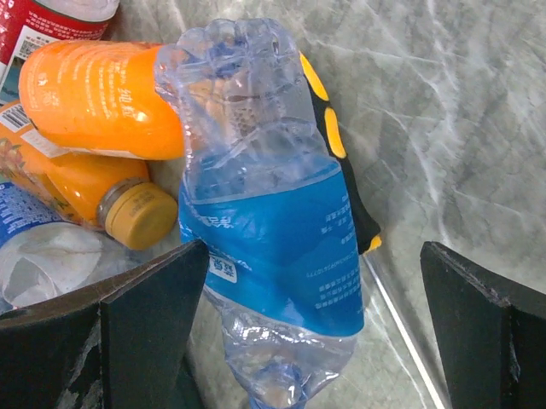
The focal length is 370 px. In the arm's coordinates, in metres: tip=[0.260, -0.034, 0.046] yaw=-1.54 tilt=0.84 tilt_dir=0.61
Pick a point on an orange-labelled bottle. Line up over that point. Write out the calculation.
Orange-labelled bottle: pixel (95, 106)
Where the gripper would land: (314, 249)
Offset right in the picture ≈ -0.102 m
Offset up in the picture ≈ 0.058 m
Picture right, in the arm's axes = (cos(yaw), sin(yaw)) = (cos(-1.54), sin(-1.54)) = (0.031, -1.000)
Picture up, in the arm's axes = (-sin(yaw), cos(yaw)) = (1.000, 0.031)
Move = offset right × picture right + offset up × picture up = -0.102 × (0.031, -1.000) + 0.058 × (1.000, 0.031) = (0.055, 0.104) m
Target = tip + move = (0.260, -0.034) + (0.055, 0.104) = (0.315, 0.070) m
Length of the move = √(0.055² + 0.104²) = 0.118 m
Already lined up (within 0.02 m)? 0.118 ≥ 0.02, so no
